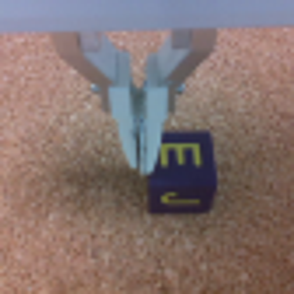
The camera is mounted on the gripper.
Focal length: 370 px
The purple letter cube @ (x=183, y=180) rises 4 cm from the table.
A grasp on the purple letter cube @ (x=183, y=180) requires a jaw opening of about 3 cm.
